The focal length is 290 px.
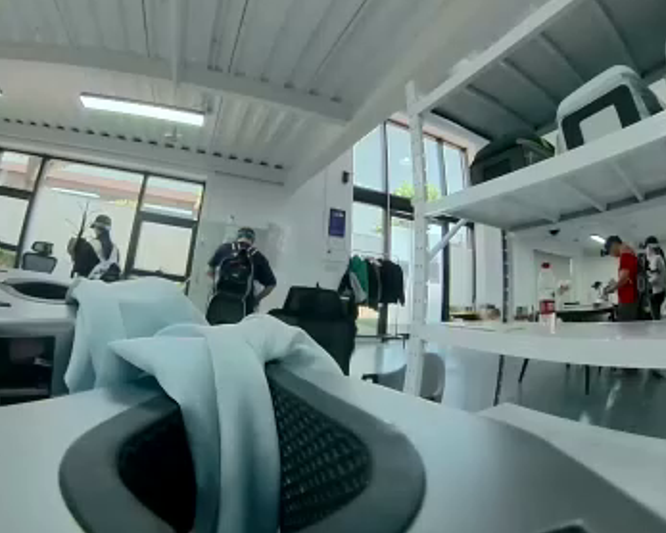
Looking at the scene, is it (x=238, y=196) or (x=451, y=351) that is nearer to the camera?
(x=238, y=196)

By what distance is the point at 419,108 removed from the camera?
1.072 m

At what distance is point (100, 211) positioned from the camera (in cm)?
311.3

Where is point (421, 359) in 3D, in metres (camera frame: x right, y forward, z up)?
(0.303, 1.010, -0.316)

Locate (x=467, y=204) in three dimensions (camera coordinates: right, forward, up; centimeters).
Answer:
(42.2, 88.8, 17.9)

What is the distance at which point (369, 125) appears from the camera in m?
2.504

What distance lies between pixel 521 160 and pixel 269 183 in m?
3.708

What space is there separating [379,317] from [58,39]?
570.7 centimetres

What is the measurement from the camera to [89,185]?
2.994 m

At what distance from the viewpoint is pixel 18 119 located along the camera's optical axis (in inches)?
81.42

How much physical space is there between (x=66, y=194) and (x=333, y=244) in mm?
4095

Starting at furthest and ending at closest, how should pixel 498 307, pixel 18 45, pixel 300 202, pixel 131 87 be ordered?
pixel 498 307 → pixel 300 202 → pixel 131 87 → pixel 18 45

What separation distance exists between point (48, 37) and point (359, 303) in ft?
16.371

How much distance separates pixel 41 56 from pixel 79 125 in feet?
5.444

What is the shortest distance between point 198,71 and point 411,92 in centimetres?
184.1

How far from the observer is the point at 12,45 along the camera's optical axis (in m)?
0.975

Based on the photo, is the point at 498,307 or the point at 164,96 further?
the point at 498,307

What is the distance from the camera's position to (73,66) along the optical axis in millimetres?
1325

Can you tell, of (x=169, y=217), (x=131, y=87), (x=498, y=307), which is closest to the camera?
(x=131, y=87)

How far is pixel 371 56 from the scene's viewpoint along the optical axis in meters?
1.937

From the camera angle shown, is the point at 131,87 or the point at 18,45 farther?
the point at 131,87

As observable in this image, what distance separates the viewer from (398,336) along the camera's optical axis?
5.479 m

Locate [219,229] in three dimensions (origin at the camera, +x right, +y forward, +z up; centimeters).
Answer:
(-140.0, 338.8, 44.4)
